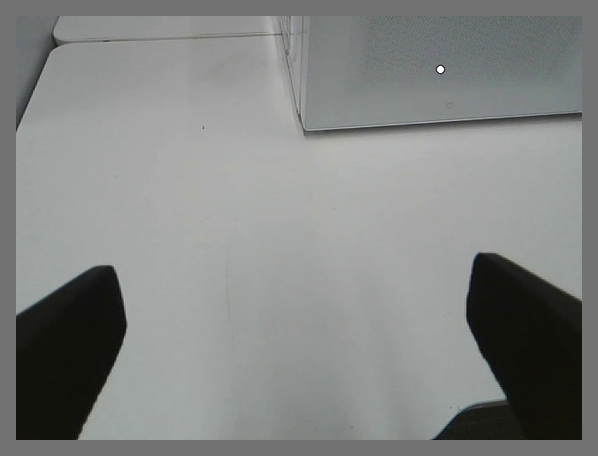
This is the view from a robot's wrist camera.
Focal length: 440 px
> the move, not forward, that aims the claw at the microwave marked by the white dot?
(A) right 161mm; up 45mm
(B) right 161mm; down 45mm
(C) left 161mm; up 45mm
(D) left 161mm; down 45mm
A
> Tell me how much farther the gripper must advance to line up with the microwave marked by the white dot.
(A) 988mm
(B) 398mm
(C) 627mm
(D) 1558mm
B
